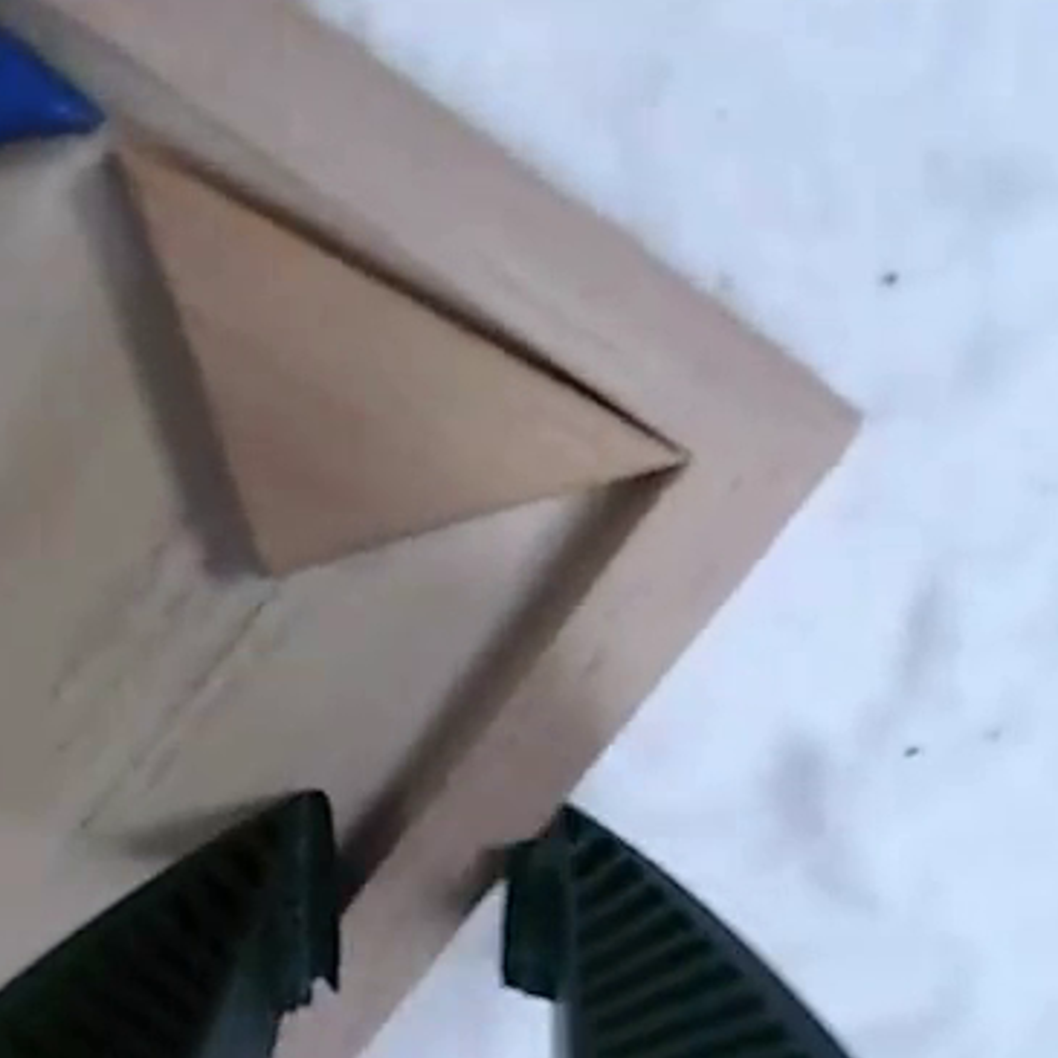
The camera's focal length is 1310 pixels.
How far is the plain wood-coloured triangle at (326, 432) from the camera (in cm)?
10.6
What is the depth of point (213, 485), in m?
0.112
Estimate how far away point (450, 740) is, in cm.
11.6
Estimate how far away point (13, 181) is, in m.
0.104
